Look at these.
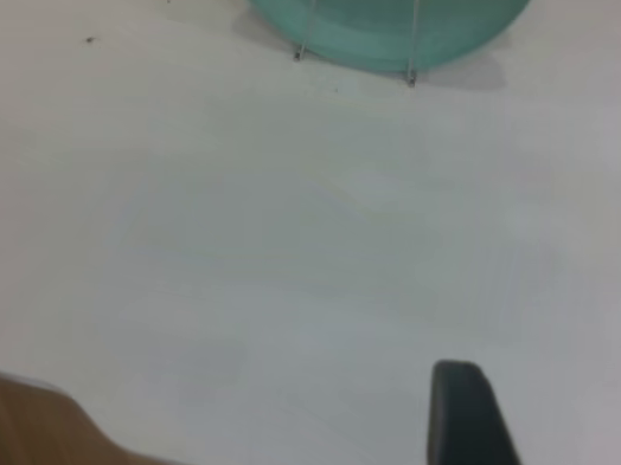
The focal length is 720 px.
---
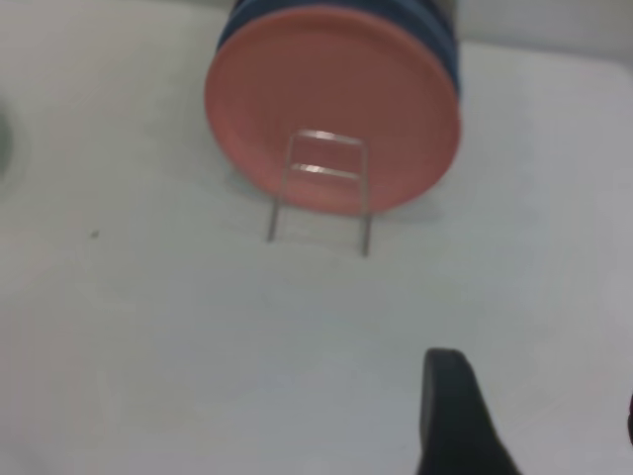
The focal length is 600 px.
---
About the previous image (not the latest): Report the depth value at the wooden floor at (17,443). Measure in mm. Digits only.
409
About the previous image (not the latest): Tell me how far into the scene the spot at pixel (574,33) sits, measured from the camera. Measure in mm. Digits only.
550
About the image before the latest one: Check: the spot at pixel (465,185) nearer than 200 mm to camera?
No
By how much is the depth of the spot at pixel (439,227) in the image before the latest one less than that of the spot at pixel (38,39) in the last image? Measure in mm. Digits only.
202
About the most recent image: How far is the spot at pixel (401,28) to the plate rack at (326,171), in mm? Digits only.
152
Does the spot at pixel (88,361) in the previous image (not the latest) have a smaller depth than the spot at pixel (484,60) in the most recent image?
Yes
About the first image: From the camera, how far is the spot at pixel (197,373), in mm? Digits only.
420
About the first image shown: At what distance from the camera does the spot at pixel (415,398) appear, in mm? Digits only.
420
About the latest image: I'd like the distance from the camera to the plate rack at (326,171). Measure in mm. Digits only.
546
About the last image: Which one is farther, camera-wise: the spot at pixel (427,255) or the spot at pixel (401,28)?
spot at pixel (427,255)
